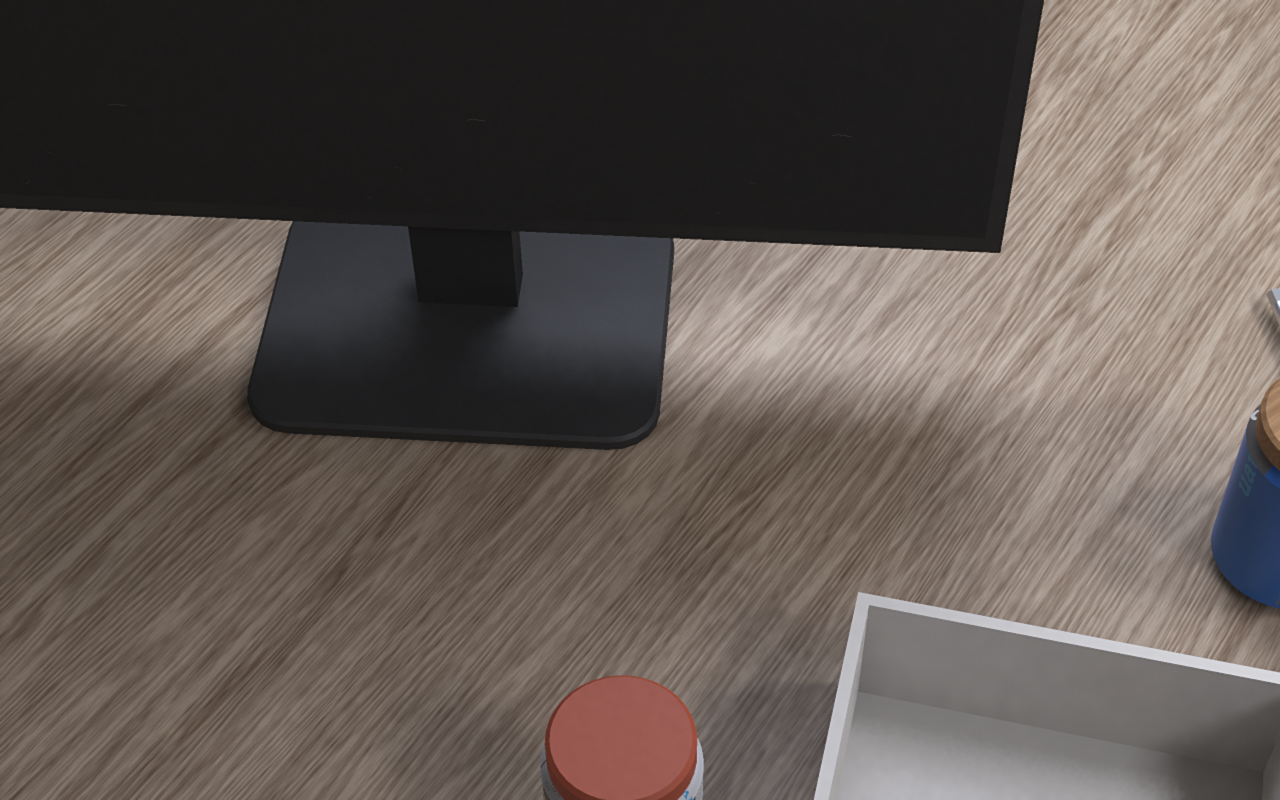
Can you tell how far the point at x=537, y=259 is from the camera? -> approximately 115.0 centimeters
Give the 3D distance separating the monitor at x=506, y=161 and the point at x=934, y=788. -> approximately 37.0 centimeters
How far is the monitor at x=506, y=161 from me, looking through this camera? -> approximately 103.0 centimeters
Distance, the point at x=139, y=245 to the point at x=1152, y=521? -> approximately 58.2 centimeters
I need the actual distance from the point at x=403, y=242 to the point at x=838, y=119, not the on-screen one. -> approximately 28.8 centimeters
Quick check: how far is the point at x=366, y=401 from the point at x=537, y=259? -> approximately 13.5 centimeters
How far does the point at x=838, y=119 lie from the point of view of this shot? -> approximately 99.2 centimeters
